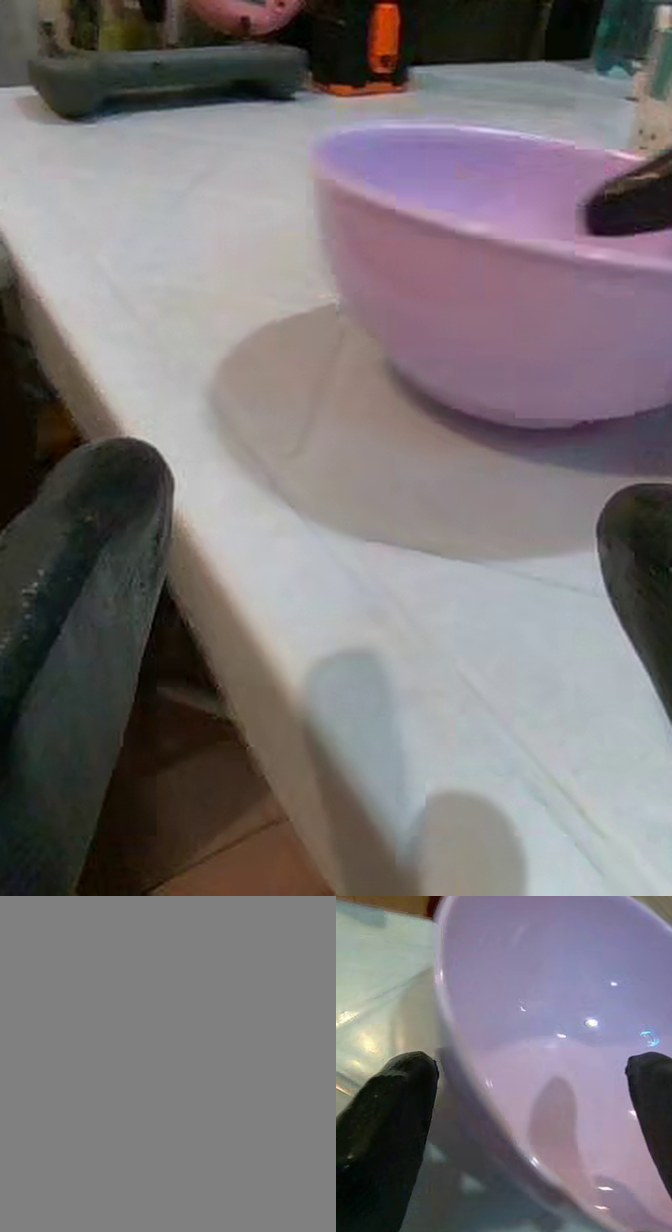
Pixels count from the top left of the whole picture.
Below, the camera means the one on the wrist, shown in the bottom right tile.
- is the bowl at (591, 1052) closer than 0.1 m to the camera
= no
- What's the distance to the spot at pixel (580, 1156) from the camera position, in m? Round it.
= 0.13
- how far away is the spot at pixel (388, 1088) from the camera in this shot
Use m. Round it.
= 0.07
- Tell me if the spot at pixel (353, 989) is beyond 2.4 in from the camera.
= yes
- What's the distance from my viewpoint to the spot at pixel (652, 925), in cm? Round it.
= 16
